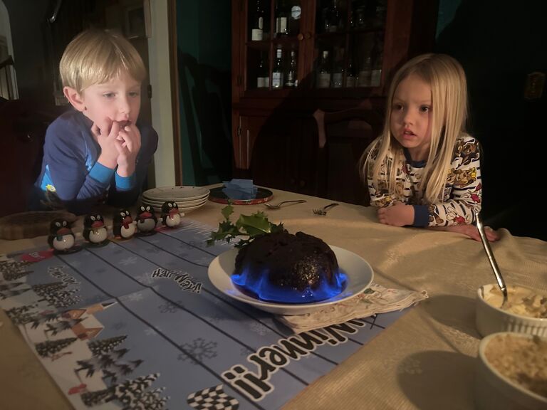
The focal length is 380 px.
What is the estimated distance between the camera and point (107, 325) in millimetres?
533

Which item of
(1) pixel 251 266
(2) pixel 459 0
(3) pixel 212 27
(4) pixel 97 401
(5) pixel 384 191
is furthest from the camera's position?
(3) pixel 212 27

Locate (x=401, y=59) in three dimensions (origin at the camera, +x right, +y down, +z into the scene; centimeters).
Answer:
(64, -73, 190)

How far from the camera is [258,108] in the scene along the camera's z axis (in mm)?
2422

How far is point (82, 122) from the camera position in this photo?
104 cm

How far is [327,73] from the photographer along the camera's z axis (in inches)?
87.7

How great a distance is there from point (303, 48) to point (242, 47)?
0.46 m

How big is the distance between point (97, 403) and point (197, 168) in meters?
2.45

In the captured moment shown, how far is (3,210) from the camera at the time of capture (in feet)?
3.34

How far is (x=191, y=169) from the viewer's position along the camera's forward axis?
271 cm

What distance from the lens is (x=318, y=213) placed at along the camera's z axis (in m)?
1.14

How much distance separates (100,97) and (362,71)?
1.50 m

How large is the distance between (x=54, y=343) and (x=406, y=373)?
0.44m

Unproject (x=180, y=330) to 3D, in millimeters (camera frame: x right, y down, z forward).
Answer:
(-128, 174, 523)

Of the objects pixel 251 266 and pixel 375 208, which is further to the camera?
pixel 375 208

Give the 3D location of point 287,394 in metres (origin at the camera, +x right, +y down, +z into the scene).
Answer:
(0.01, 0.20, 0.41)

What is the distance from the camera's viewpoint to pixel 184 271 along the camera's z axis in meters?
0.73

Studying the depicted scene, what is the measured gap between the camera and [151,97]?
126 centimetres

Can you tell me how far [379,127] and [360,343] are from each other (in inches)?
61.0

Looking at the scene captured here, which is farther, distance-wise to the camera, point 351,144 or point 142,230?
point 351,144

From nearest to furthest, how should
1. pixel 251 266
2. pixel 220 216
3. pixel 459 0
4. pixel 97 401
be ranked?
pixel 97 401 → pixel 251 266 → pixel 220 216 → pixel 459 0

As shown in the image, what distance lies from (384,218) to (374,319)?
536 mm
